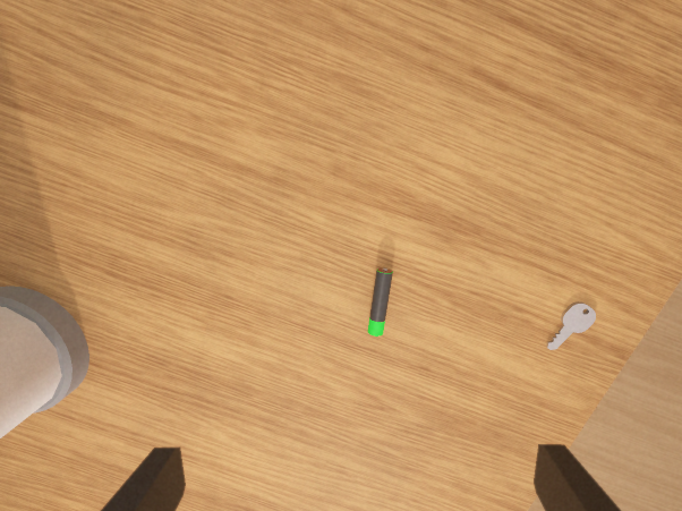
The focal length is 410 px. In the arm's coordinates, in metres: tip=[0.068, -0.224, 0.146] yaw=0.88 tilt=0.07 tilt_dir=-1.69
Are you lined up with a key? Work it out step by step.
Key: pixel (572, 323)
Spot straight below the gripper: (375, 251)
Gap right in the image ≈ 0.128 m
Gap up in the image ≈ -0.047 m
Image right, in the arm's axes = (cos(yaw), sin(yaw)) = (cos(0.88), sin(0.88)) = (0.637, 0.771)
Image up, in the arm's axes = (-sin(yaw), cos(yaw)) = (-0.771, 0.637)
Move = gap right · image right + gap up · image up = 0.128 · (0.637, 0.771) + (-0.047) · (-0.771, 0.637) = (0.118, 0.069) m
New position = tip + move = (0.068, -0.224) + (0.118, 0.069) = (0.186, -0.155) m
Distance to move = √(0.118² + 0.069²) = 0.137 m
Lined up (within 0.02 m)? 0.137 ≥ 0.02, so no
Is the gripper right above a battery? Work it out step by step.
Battery: pixel (380, 301)
Spot straight below the gripper: (375, 251)
Gap right in the image ≈ 0.003 m
Gap up in the image ≈ -0.031 m
Image right, in the arm's axes = (cos(yaw), sin(yaw)) = (cos(0.88), sin(0.88)) = (0.637, 0.771)
Image up, in the arm's axes = (-sin(yaw), cos(yaw)) = (-0.771, 0.637)
Move = gap right · image right + gap up · image up = 0.003 · (0.637, 0.771) + (-0.031) · (-0.771, 0.637) = (0.026, -0.017) m
New position = tip + move = (0.068, -0.224) + (0.026, -0.017) = (0.094, -0.241) m
Distance to move = √(0.026² + (-0.017)²) = 0.031 m
Lined up (within 0.02 m)? 0.031 ≥ 0.02, so no
